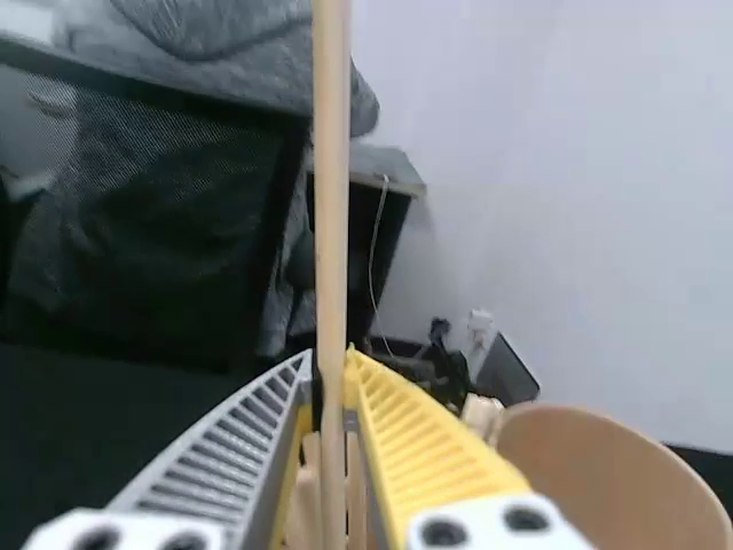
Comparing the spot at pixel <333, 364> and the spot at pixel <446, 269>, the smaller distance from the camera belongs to the spot at pixel <333, 364>.
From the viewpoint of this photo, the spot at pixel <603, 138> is 1.17 meters away.
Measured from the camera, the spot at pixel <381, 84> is 1.65 meters away.
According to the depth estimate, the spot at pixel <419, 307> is 1.78 meters from the camera.
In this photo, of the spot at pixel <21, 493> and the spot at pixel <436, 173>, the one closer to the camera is the spot at pixel <21, 493>.
